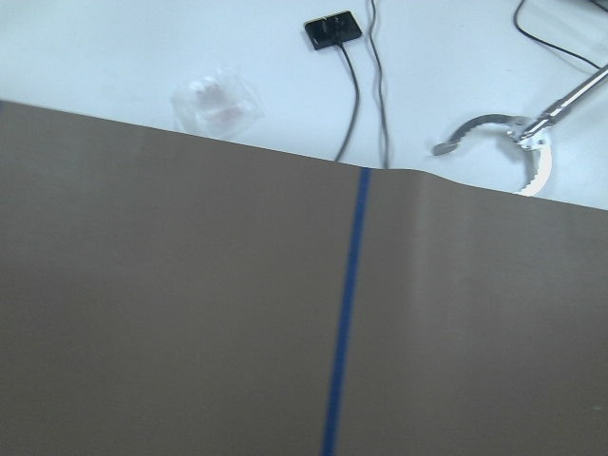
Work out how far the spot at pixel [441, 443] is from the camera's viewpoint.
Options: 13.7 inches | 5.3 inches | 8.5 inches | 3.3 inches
13.7 inches
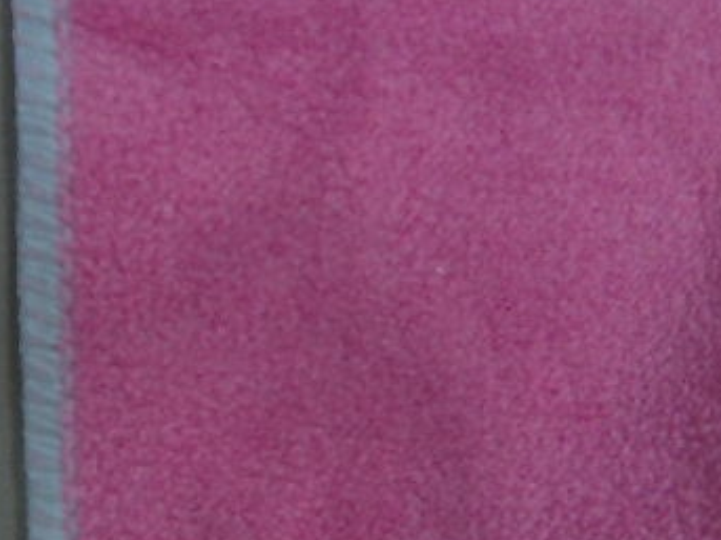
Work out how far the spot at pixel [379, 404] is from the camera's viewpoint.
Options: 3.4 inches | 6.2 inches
6.2 inches
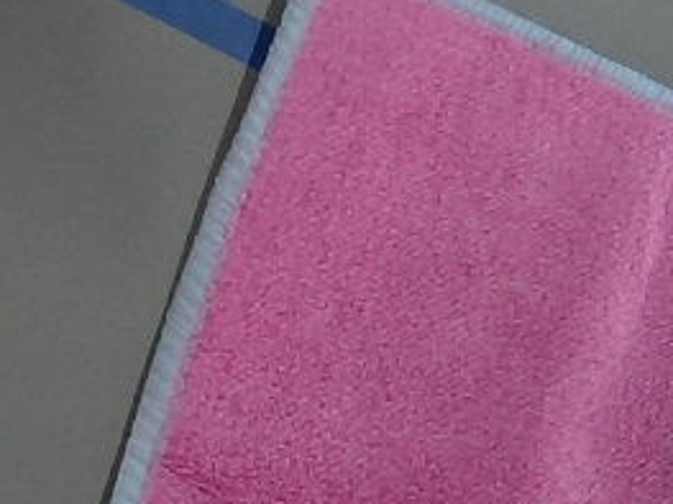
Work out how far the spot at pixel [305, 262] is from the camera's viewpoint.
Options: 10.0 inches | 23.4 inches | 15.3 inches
10.0 inches
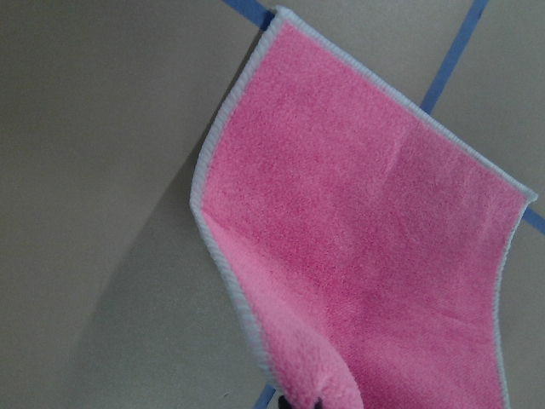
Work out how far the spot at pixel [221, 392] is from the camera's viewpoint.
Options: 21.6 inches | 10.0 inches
10.0 inches
